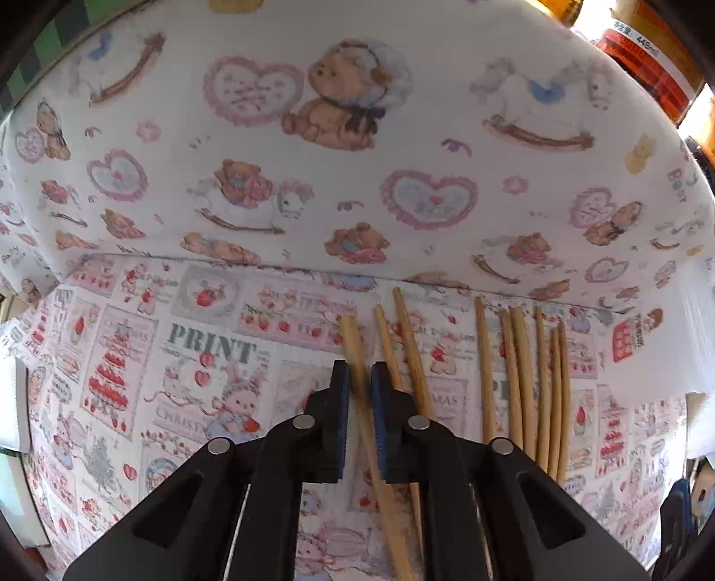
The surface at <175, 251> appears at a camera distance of 13 cm.
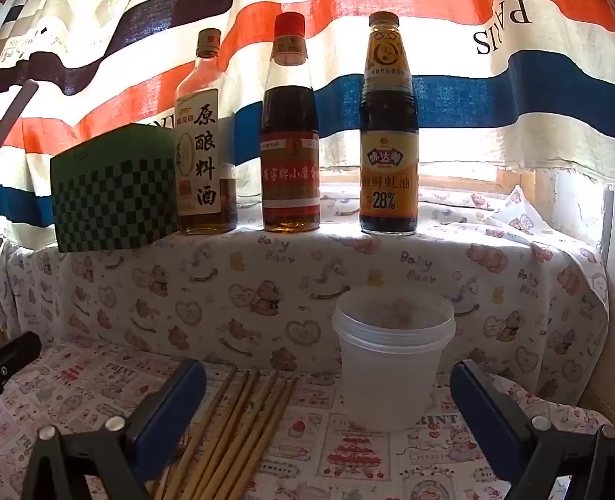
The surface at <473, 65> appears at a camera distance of 25 cm.
